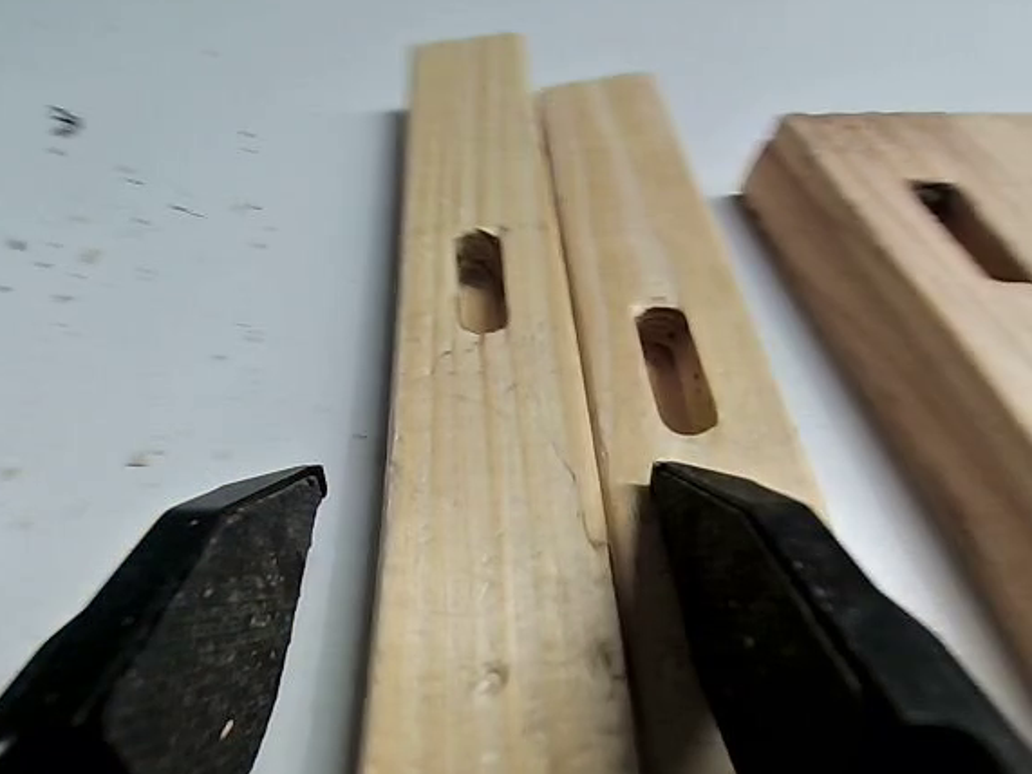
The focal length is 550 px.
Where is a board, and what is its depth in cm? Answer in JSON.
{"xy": [680, 386], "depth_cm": 11.1}
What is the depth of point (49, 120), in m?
0.173
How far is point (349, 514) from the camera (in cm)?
10.4
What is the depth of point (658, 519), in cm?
9.0
